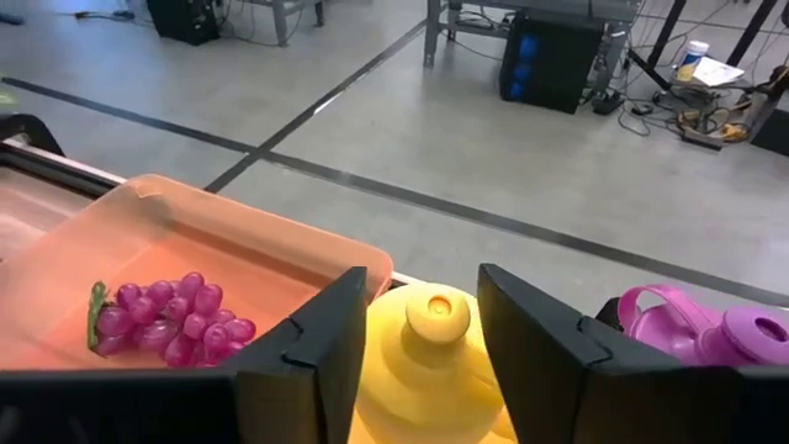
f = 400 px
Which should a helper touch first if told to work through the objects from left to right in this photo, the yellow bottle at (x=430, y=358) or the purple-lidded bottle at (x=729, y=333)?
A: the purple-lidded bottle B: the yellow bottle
B
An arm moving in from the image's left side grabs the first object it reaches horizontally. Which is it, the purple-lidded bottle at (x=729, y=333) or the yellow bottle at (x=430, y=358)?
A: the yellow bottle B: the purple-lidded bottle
A
